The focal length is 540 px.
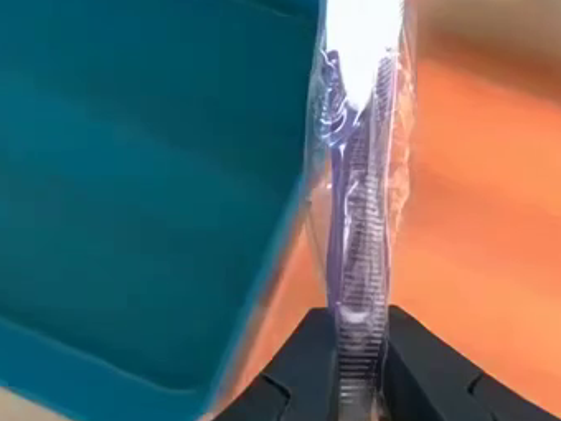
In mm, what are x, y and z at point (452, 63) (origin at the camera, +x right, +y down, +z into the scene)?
(77, -65, 237)

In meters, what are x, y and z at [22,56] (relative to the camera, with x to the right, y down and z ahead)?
(-0.110, -0.065, 0.237)

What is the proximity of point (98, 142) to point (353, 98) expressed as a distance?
0.515 feet

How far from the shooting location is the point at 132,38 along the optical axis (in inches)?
9.40

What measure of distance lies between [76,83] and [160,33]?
4.2cm

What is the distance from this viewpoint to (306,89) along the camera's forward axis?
9.02 inches

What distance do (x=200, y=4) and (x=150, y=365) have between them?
156mm

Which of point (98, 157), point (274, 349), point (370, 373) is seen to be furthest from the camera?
point (98, 157)

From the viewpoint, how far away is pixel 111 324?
202 millimetres

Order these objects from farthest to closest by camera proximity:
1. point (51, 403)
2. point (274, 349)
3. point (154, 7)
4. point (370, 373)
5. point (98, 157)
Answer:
point (154, 7)
point (98, 157)
point (274, 349)
point (51, 403)
point (370, 373)

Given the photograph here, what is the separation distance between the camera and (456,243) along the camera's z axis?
212mm

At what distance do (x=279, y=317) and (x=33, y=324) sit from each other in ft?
0.30

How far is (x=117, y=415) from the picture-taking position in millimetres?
149

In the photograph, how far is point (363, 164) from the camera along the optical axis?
9.4cm

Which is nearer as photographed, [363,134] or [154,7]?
[363,134]

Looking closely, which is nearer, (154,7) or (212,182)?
(212,182)

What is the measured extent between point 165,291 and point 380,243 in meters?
0.13

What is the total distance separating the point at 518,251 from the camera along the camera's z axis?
210mm

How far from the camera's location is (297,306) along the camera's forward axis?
204mm

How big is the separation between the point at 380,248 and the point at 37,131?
18.0 cm

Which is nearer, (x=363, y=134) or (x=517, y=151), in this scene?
(x=363, y=134)

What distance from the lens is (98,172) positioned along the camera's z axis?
22.0cm

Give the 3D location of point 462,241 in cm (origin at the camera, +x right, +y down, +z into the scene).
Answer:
(7.4, 1.3, 21.2)
